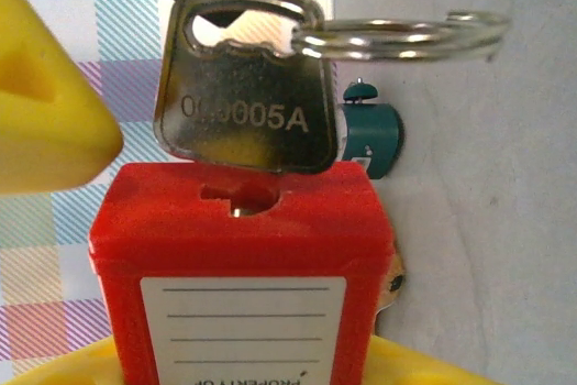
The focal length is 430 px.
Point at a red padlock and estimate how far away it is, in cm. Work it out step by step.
Pixel: (241, 275)
Opposite edges: (106, 301), (376, 301)
Span in the image = 376 - 106 = 270 px
Physical span ≈ 3.6 cm
Distance from the camera = focal length * physical span / span in the image = 430 * 3.6 / 270 = 5.7 cm
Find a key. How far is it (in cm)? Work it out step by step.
Pixel: (241, 105)
Opposite edges: (164, 63), (330, 87)
Span in the image = sqrt((330 - 164)^2 + (87 - 63)^2) = 168 px
Physical span ≈ 2.5 cm
Distance from the camera = focal length * physical span / span in the image = 430 * 2.5 / 168 = 6.4 cm
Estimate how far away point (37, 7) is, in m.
0.60
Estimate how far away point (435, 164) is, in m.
0.38
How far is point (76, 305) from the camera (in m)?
0.66
